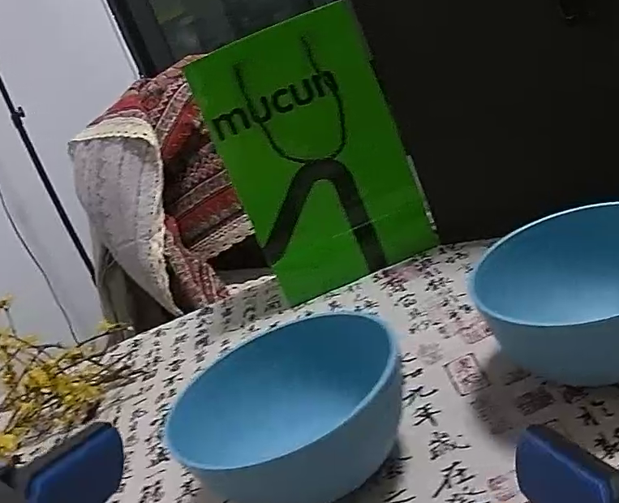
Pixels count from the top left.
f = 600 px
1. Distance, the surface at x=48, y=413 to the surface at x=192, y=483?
Around 0.310 m.
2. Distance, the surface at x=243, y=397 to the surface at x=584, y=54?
Around 0.400 m.
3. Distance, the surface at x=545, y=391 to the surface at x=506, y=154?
Around 0.272 m.
